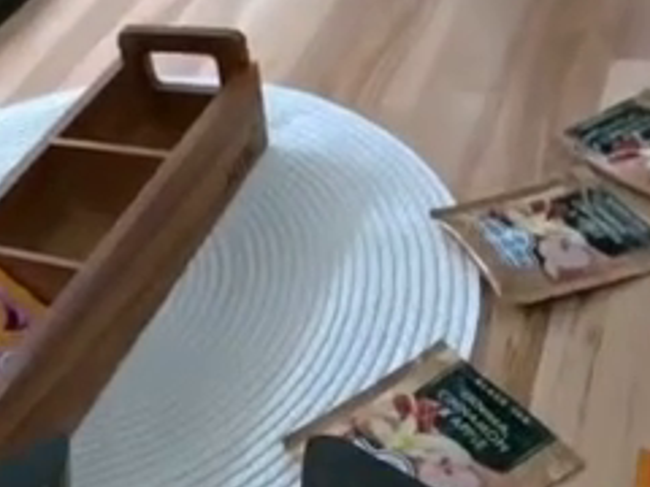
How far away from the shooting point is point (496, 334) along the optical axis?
0.359m

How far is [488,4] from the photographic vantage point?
22.41 inches

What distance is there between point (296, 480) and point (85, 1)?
1.521ft

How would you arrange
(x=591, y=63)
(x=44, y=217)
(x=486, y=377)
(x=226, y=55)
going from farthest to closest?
(x=591, y=63) → (x=226, y=55) → (x=44, y=217) → (x=486, y=377)

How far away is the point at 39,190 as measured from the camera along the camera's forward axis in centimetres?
39.8

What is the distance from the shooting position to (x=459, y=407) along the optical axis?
0.325m

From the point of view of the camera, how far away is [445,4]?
1.891ft

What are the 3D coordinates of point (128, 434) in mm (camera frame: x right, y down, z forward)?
(-75, 73, 328)

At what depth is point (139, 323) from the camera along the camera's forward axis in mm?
369

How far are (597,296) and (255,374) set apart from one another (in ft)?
0.445

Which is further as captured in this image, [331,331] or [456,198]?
[456,198]

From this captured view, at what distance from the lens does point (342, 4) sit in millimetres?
592

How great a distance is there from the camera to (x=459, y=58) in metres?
0.523

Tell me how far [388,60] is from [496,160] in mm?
116

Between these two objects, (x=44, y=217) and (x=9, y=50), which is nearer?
(x=44, y=217)

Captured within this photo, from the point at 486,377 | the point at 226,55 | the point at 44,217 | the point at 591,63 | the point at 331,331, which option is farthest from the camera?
the point at 591,63

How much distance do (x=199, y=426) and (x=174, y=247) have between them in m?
0.093

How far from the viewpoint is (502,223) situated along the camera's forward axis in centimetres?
40.1

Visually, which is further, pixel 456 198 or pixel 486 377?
pixel 456 198

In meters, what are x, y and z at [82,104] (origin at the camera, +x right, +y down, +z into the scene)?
(-0.119, -0.070, 0.428)

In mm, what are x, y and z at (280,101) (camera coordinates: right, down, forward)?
(-27, -79, 505)

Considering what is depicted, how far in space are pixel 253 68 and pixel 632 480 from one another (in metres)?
0.251

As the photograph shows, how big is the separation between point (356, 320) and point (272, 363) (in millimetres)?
39
